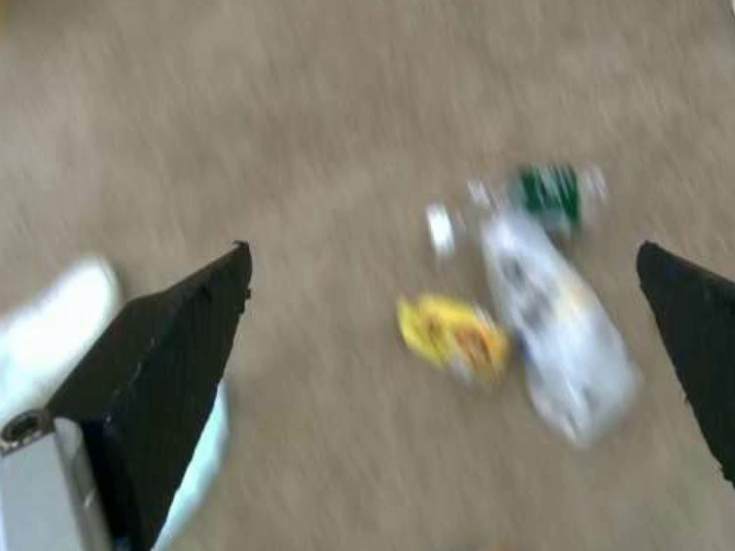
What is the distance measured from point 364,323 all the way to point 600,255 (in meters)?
0.243

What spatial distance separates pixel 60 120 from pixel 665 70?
2.534 feet

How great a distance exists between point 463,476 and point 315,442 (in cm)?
13.8

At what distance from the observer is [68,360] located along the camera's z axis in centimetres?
49.9

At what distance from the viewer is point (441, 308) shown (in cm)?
43.9

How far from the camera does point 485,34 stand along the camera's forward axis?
1.904ft

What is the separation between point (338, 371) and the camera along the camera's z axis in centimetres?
46.0

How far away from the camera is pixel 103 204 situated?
0.588 metres

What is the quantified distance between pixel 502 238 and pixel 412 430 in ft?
0.508

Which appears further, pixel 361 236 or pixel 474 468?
pixel 361 236

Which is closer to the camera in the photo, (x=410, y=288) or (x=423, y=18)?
(x=410, y=288)

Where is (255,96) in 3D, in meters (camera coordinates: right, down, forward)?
(-0.143, -0.172, 0.610)

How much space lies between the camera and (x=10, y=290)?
566mm

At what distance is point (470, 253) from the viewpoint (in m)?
0.469

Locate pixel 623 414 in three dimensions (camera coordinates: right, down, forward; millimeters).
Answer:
(226, 93, 396)

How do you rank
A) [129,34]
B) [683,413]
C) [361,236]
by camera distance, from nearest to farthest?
[683,413] < [361,236] < [129,34]

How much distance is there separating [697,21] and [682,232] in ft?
0.777

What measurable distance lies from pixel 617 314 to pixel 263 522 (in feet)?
1.168

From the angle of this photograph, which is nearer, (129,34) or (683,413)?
(683,413)

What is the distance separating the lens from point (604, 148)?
49.2cm

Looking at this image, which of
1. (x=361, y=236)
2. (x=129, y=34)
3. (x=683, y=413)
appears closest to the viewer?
(x=683, y=413)

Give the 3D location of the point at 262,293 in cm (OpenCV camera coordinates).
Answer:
(-11.1, 1.5, 50.5)

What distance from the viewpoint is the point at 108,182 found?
0.600 meters
